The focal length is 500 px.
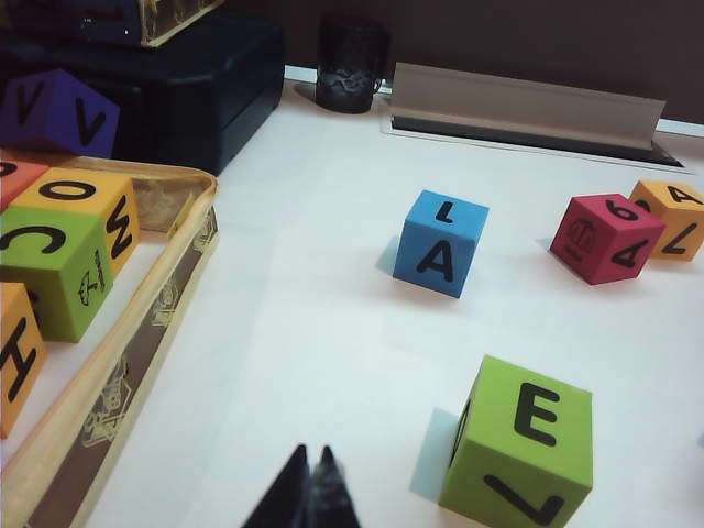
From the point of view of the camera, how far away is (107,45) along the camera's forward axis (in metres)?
0.42

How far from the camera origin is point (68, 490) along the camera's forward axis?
0.619ft

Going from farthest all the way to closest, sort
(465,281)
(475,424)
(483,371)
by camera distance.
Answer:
1. (465,281)
2. (483,371)
3. (475,424)

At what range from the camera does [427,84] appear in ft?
2.18

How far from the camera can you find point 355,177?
1.607ft

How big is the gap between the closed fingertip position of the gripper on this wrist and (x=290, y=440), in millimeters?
158

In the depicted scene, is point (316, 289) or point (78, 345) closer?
point (78, 345)

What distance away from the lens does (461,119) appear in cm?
67.5

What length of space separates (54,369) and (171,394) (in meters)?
0.06

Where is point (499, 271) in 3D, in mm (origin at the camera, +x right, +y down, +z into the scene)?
(108, 4, 389)

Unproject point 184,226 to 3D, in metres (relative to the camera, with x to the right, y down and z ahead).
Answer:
(-0.105, -0.023, 0.297)

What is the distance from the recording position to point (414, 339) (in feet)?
1.03

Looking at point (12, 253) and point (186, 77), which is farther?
point (186, 77)

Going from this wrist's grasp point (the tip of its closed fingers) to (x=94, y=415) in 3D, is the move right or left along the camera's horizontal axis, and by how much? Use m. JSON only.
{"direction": "left", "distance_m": 0.101}

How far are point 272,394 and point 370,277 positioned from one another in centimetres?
12.4

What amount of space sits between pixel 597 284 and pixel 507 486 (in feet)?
0.79

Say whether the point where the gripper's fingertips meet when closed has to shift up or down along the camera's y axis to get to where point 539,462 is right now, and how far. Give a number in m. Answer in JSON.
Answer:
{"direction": "down", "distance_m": 0.037}

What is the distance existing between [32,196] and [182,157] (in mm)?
138

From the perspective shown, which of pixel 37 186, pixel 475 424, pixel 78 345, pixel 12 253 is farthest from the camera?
pixel 37 186

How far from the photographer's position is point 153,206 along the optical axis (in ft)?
1.16

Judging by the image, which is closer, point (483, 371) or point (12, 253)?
point (483, 371)

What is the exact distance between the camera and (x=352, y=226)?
414 mm

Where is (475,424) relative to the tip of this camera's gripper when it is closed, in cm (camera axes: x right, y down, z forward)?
(5.5, 2.6, 10.6)

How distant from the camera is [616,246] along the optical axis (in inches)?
14.62

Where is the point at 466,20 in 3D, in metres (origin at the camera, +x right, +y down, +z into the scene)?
(0.136, -0.316, 0.647)

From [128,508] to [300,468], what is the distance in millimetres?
162

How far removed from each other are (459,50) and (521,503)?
0.61m
